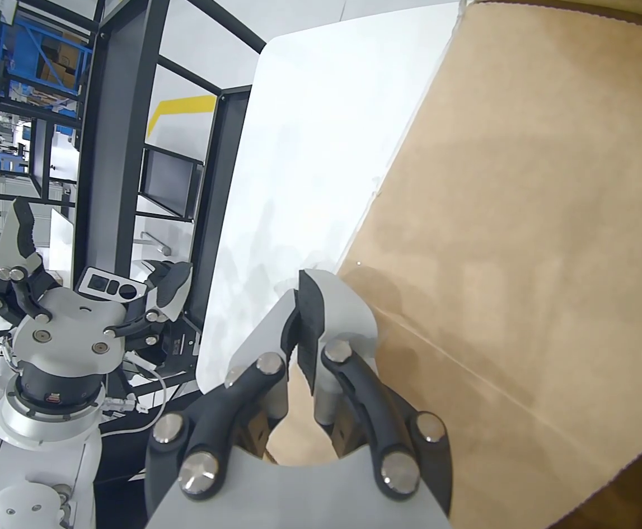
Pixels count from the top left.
Operator: Can you tell how far the point at 71,335 is from the camera, in cm? Number only.
Robot: 18.8
Operator: Where along the depth axis is the point at 405,146, counting from the camera, in cm? Number only.
Robot: 10.6
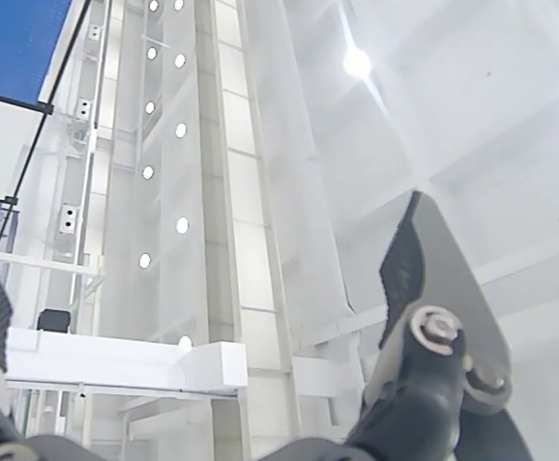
Operator: Can you tell how far the point at 12,70 is from the camera, in cm? Number only.
Robot: 254.3
Operator: Where along the depth axis is the point at 167,370, counting from the camera, in cm? Number only.
Robot: 603.8
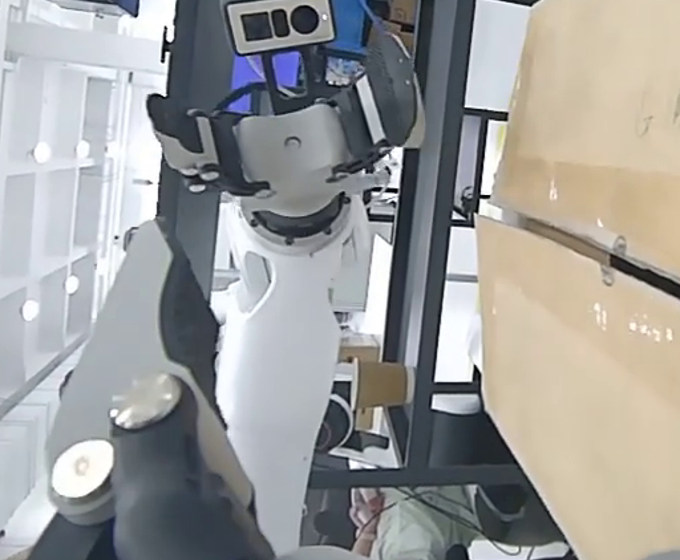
Operator: Can you tell how far the point at 433,303 is from the camera, in cm? Number only.
Robot: 83.4
Operator: Where along the depth axis is the point at 664,316, counting from the camera, in cm? Number only.
Robot: 18.2
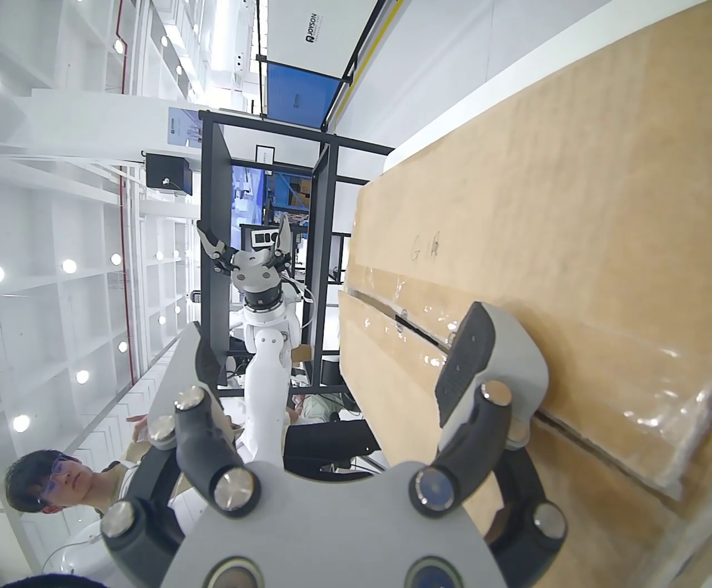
Operator: Can you tell how far the point at 424,263 is from the camera, in cm? Number only.
Robot: 17.2
Operator: Where along the depth axis is the point at 86,233, counting from the camera, in cm? Number only.
Robot: 354.4
